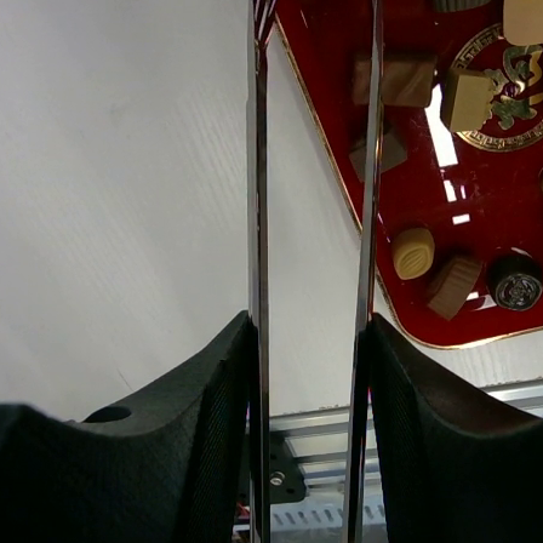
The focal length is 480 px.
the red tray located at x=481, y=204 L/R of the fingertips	right
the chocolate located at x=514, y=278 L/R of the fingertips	right
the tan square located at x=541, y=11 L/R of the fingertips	right
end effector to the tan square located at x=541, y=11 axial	10.9 cm
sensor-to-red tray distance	23.5 cm
